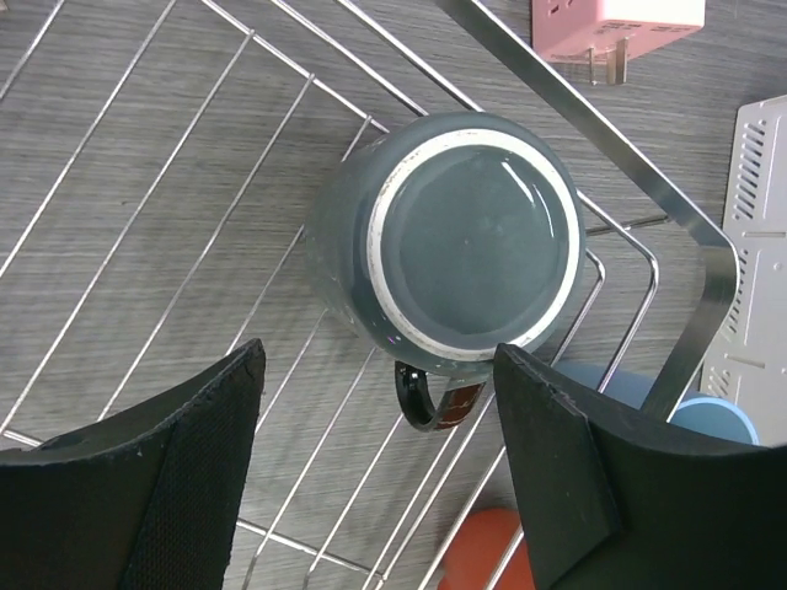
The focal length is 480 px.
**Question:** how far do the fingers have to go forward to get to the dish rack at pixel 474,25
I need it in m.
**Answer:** 0.074 metres

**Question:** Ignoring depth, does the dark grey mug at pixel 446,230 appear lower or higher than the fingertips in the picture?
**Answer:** higher

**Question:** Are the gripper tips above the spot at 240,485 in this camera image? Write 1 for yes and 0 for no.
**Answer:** 1

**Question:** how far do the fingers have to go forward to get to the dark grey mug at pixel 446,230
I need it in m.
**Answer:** 0.026 metres

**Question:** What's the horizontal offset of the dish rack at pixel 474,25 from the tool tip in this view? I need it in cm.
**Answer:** 2.8 centimetres to the right

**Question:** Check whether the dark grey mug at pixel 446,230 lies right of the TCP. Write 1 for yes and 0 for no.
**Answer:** 1

